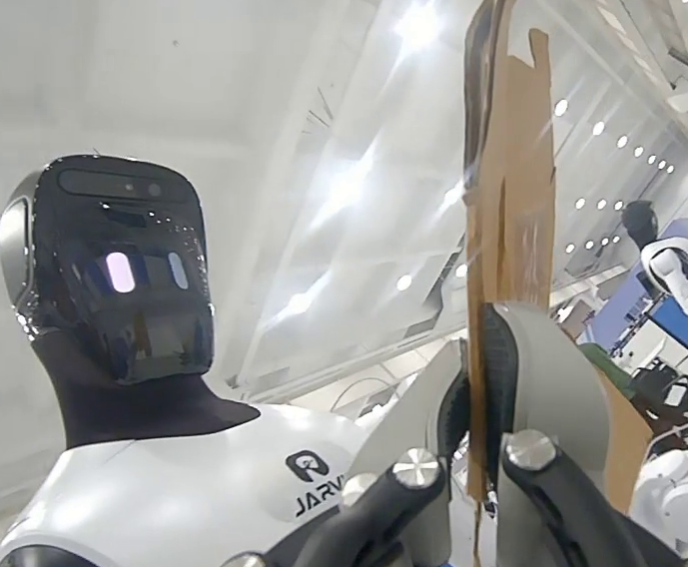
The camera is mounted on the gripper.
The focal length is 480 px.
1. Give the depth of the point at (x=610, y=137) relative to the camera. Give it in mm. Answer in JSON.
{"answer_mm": 6614}
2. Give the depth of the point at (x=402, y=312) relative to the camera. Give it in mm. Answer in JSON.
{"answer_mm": 7082}
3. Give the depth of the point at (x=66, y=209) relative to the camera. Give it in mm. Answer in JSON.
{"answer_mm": 468}
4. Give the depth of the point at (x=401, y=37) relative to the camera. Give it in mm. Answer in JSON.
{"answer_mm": 4997}
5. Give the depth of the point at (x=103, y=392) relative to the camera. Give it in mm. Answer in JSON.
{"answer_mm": 472}
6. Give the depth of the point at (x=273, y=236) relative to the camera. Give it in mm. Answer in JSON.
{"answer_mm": 5472}
